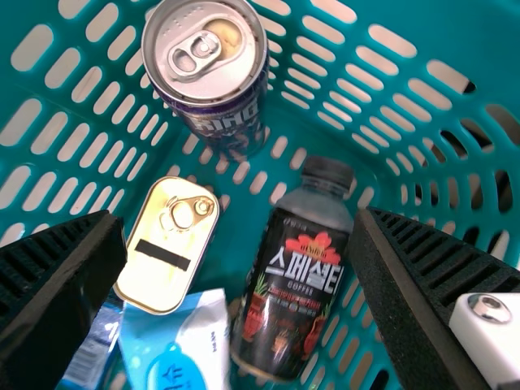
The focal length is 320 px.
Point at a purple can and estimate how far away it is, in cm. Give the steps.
Position in the image: (223, 123)
Edge pixels: (149, 78), (267, 78)
Apparent size = 267 - 149 = 118 px
Physical size: about 5.2 cm
Depth = focal length * physical size / apparent size = 320 * 5.2 / 118 = 14.1 cm
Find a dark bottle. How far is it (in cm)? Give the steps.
Position in the image: (292, 284)
Edge pixels: (256, 254), (340, 284)
Apparent size = sqrt((340 - 256)^2 + (284 - 254)^2) = 89 px
Physical size: about 6.2 cm
Depth = focal length * physical size / apparent size = 320 * 6.2 / 89 = 22.3 cm
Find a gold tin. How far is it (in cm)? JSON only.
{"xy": [166, 244], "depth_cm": 23.8}
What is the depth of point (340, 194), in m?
0.237
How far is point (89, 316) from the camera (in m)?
0.091
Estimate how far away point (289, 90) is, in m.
0.250
